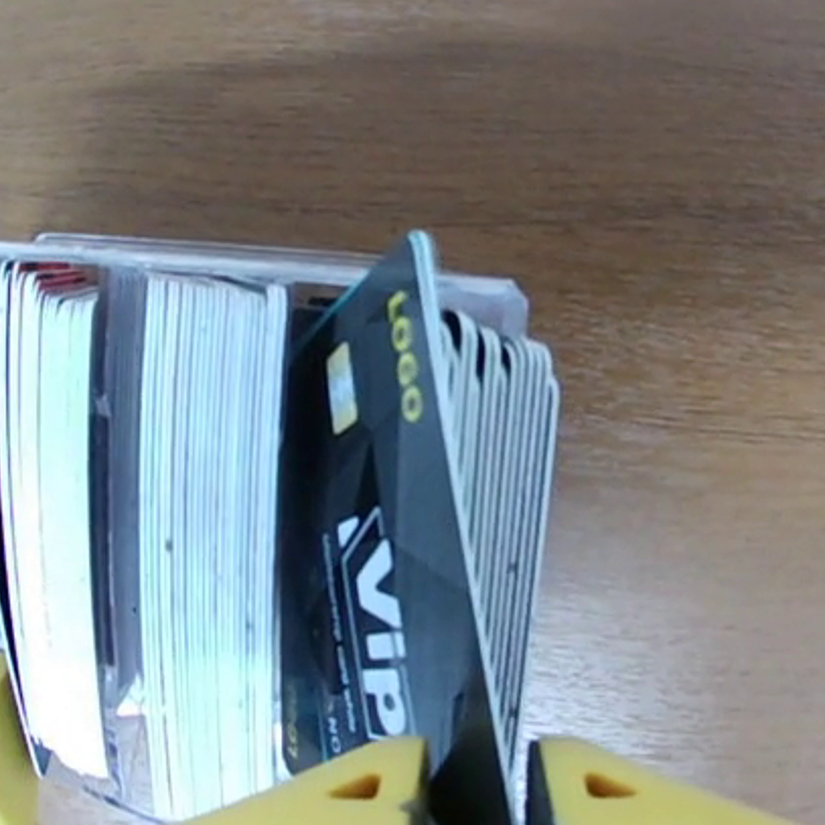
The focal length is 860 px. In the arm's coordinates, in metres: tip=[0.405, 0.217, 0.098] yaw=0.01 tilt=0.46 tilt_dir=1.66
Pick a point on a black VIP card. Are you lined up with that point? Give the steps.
Black VIP card: pixel (376, 592)
Going straight down, the gripper lands at: (533, 741)
Gap right in the picture ≈ -0.019 m
Gap up in the picture ≈ 0.016 m
Picture right, in the arm's axes = (cos(yaw), sin(yaw)) = (cos(0.01), sin(0.01)) = (1.000, 0.010)
Picture up, in the arm's axes = (-sin(yaw), cos(yaw)) = (-0.010, 1.000)
Move = gap right × picture right + gap up × picture up = -0.019 × (1.000, 0.010) + 0.016 × (-0.010, 1.000) = (-0.019, 0.016) m
New position = tip + move = (0.405, 0.217) + (-0.019, 0.016) = (0.386, 0.233) m
Length of the move = √((-0.019)² + 0.016²) = 0.025 m
Lined up (within 0.02 m)? 0.025 ≥ 0.02, so no
